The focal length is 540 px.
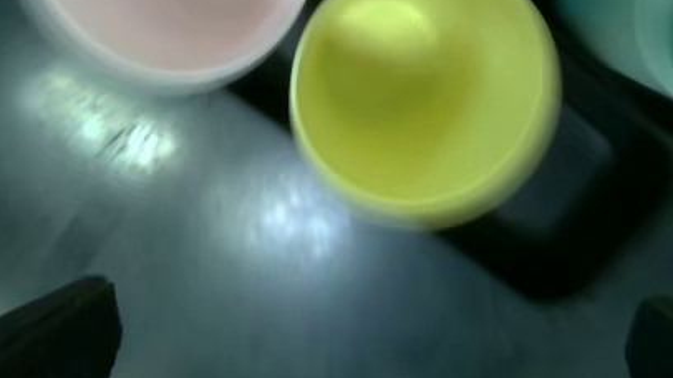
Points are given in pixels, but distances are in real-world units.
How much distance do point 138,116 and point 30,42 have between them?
52 mm

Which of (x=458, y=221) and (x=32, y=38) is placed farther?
(x=458, y=221)

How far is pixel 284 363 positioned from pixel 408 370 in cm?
6.6

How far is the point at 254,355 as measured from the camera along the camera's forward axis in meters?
0.28

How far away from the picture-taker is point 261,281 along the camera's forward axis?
10.49 inches

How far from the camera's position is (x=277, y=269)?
0.27 meters

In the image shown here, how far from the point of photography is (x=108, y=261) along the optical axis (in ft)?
0.83

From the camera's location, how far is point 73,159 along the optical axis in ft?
0.78

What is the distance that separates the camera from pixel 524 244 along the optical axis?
27.8cm

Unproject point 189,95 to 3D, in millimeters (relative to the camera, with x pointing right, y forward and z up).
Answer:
(-64, 235, 41)

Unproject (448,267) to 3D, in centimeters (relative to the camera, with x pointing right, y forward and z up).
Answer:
(5.7, 27.7, -4.0)

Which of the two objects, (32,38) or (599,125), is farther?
(599,125)

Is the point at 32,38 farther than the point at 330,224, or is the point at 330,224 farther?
the point at 330,224

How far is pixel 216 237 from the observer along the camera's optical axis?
0.844 feet

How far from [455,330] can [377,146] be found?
0.15 m

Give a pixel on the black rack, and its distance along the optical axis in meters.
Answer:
(589, 211), 0.276 meters

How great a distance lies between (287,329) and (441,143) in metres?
0.14

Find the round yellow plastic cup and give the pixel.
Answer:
(423, 80)

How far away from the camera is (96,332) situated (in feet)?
0.33
